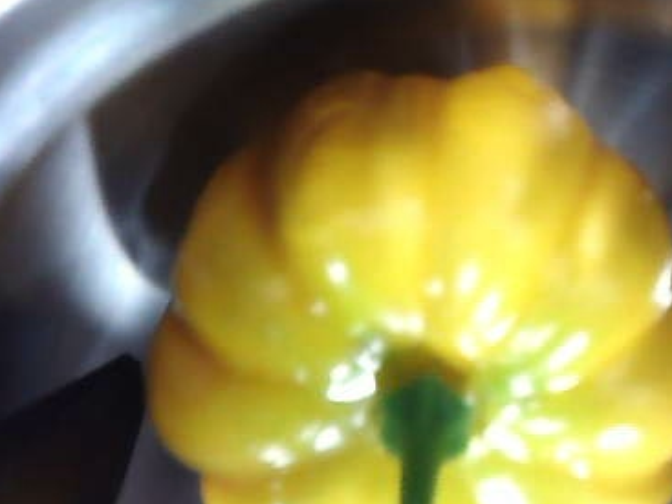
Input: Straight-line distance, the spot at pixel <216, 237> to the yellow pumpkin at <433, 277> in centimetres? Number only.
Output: 2.8
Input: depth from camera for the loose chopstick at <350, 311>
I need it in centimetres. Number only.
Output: Loose chopstick not visible.
